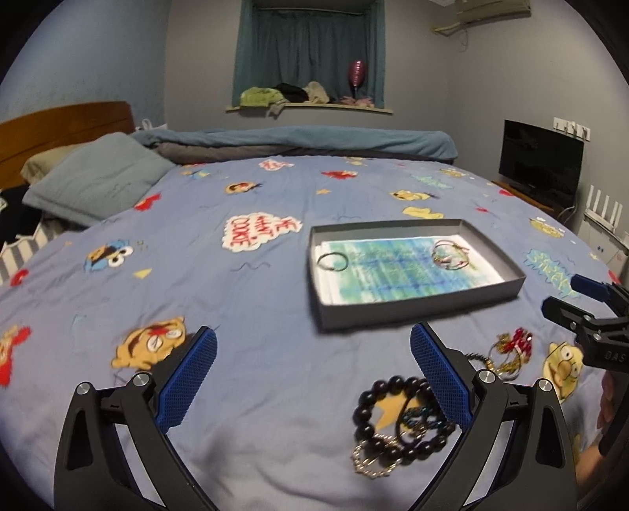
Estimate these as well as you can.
What is the distance between the camera and point (x=422, y=125) in inches?

83.5 inches

Please report the distance between the lens and point (x=280, y=201). In inches, please.

23.0 inches

Estimate the camera's range to point (x=414, y=96). In inches, please.

76.4 inches

I'd like the distance from the camera to point (x=226, y=431). In inches, please.

5.6 inches

Determine whether point (x=229, y=100) or point (x=135, y=381) is closer to the camera.

point (x=135, y=381)

